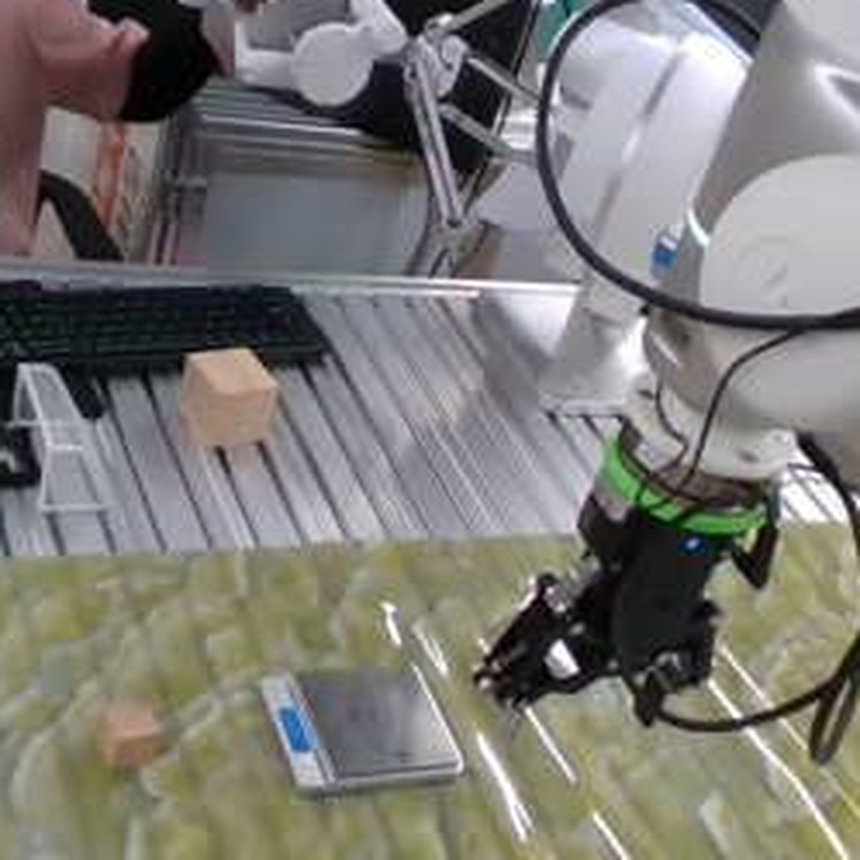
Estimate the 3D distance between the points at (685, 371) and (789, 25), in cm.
16.4
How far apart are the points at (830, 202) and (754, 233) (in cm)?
3.2
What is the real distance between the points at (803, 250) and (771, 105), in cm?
15.9
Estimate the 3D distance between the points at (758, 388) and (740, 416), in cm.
17.7
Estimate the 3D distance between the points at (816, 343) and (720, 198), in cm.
18.6
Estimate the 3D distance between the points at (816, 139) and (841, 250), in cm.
13.8
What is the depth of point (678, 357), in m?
0.745
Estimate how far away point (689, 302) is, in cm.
73.4
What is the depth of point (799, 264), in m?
0.543
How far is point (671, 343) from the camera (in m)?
0.748
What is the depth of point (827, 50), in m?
0.646
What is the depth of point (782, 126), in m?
0.671
